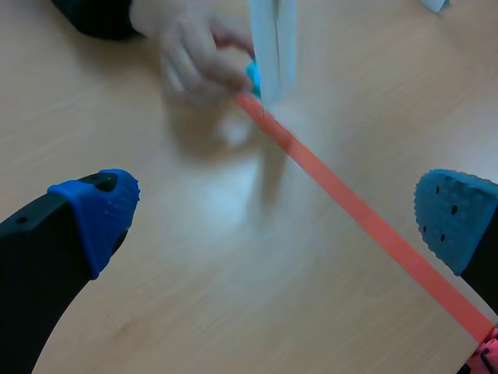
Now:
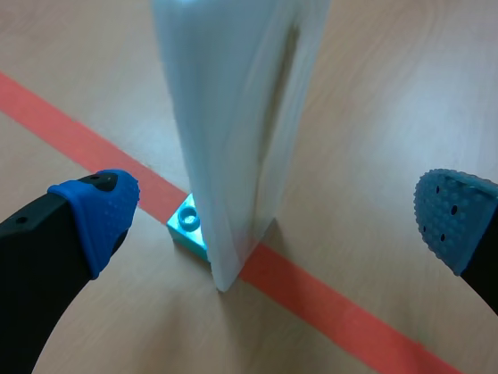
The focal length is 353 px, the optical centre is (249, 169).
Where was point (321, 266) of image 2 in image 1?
[360, 187]
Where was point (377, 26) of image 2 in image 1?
[435, 75]
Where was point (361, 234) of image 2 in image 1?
[386, 179]
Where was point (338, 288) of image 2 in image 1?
[366, 199]
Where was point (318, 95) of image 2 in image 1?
[384, 106]
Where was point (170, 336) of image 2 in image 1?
[278, 195]
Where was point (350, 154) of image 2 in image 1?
[393, 140]
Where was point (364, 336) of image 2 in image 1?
[373, 223]
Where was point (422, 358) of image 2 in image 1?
[401, 241]
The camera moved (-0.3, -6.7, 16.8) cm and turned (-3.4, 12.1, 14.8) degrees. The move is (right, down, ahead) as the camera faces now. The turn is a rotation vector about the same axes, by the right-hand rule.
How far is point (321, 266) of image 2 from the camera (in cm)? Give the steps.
In image 1: (360, 187)
Lens distortion: small
With the camera's turn undone = (360, 187) rotated by (3.4, -12.1, -14.8) degrees = (281, 147)
Parallax in y = 147 - 266 = -119 px
Pixels from centre = 147 - 169 = -22 px
Depth = (focal length * move down - pixels from centre * move ahead) / parallax = (353 * (-6.7) - (-22) * 16.8) / (-119) = (-2365.1 - (-369.6)) / (-119) = -1995.5 / (-119) = 16.8 cm
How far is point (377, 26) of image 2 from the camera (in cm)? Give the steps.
In image 1: (435, 75)
Lens distortion: small
With the camera's turn undone = (435, 75) rotated by (3.4, -12.1, -14.8) degrees = (321, 27)
Parallax in x = 321 - 377 = -56 px
Pixels from centre = 321 - 249 = 72 px
Depth = (focal length * move right - pixels from centre * move ahead) / parallax = (353 * (-0.3) - 72 * 16.8) / (-56) = (-105.9 - 1209.6) / (-56) = -1315.5 / (-56) = 23.5 cm
